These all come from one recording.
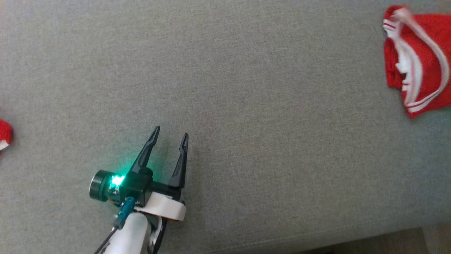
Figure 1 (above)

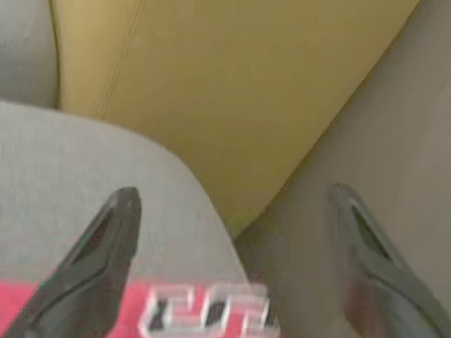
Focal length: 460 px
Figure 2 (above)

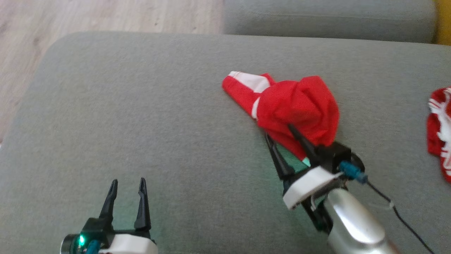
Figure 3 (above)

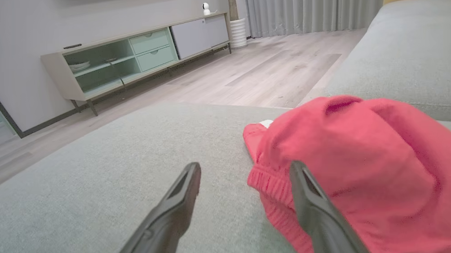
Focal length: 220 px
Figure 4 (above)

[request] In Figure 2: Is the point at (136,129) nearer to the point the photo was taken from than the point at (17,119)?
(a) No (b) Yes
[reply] (a)
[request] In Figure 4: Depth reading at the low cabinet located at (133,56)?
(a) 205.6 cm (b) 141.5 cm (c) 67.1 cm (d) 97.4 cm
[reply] (a)
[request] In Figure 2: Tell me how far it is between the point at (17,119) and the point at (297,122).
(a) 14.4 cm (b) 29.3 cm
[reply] (b)
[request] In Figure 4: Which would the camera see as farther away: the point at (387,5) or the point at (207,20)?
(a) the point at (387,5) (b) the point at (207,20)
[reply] (b)
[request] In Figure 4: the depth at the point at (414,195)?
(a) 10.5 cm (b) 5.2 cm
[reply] (a)
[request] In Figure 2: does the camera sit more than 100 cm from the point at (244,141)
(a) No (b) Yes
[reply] (a)
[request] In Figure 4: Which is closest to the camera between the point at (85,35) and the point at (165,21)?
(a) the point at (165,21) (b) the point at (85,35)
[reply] (b)
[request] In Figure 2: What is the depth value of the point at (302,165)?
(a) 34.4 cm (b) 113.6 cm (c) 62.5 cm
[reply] (c)
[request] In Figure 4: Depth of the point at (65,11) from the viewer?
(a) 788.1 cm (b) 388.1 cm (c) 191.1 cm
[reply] (c)
